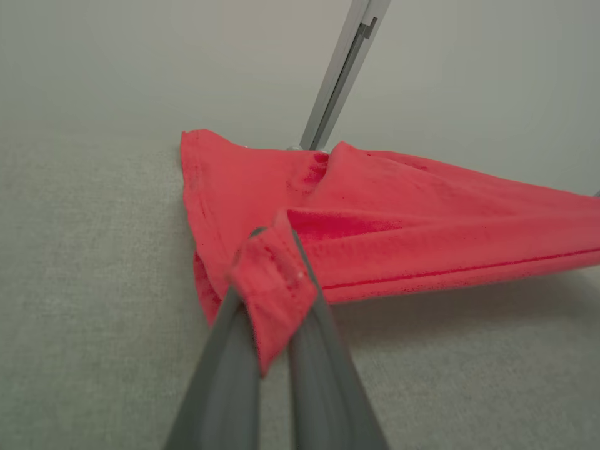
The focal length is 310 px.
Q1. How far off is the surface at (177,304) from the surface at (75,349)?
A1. ~5.0 cm

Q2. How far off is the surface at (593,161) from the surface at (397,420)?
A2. ~119.3 cm

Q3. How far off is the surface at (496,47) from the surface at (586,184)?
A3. ~69.8 cm

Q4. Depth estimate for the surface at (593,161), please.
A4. ~94.8 cm

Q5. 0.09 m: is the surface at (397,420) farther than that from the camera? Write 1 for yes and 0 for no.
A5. 1

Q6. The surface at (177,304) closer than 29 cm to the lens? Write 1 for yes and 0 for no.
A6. 1

